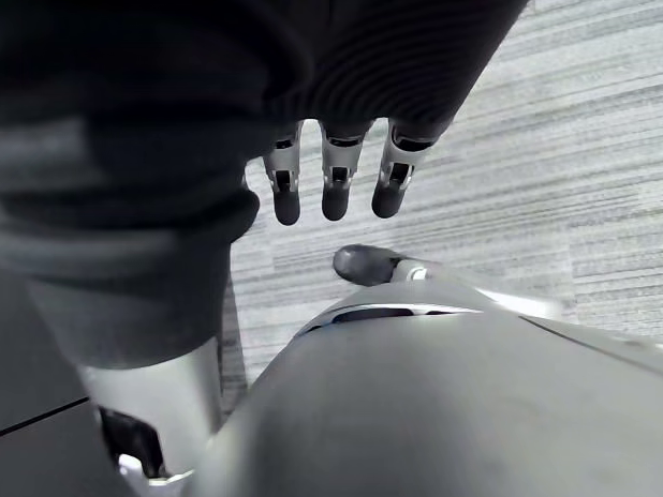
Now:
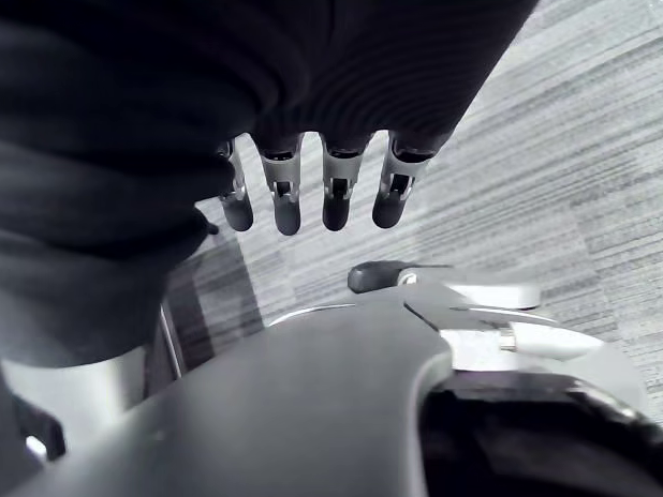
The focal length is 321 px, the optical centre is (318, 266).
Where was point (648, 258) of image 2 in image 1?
[624, 292]
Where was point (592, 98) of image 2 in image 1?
[613, 124]
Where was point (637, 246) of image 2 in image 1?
[618, 279]
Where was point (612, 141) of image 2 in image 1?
[620, 172]
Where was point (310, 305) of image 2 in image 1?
[285, 278]
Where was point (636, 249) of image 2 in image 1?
[616, 281]
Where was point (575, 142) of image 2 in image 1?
[586, 165]
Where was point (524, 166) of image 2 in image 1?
[533, 178]
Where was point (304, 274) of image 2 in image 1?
[284, 244]
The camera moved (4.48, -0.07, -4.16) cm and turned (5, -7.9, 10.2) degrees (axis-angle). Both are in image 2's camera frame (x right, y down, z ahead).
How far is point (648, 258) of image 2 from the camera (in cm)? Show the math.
Same point in image 1: (624, 292)
Lens distortion: too large to triangulate
Depth by eye ≈ 40.8 cm
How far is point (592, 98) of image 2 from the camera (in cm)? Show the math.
Same point in image 1: (613, 124)
Lens distortion: too large to triangulate
Depth by eye ≈ 43.3 cm
